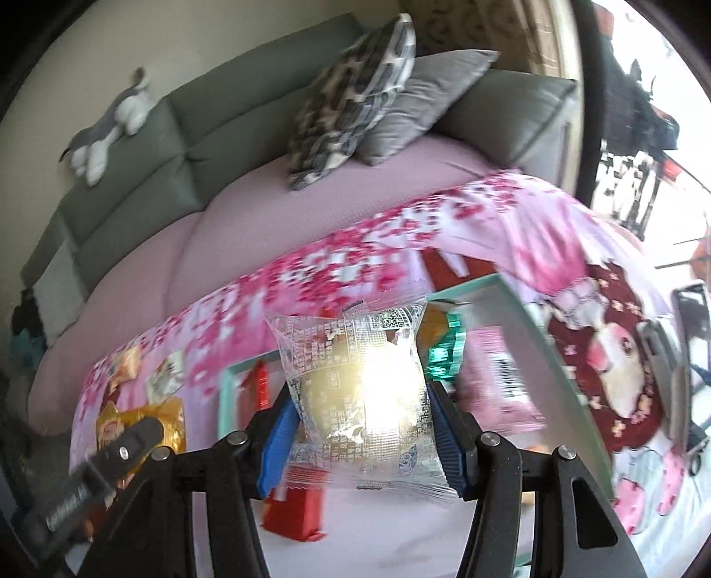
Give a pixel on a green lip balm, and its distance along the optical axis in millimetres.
no green lip balm in this image
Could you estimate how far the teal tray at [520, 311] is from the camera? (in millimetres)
215 mm
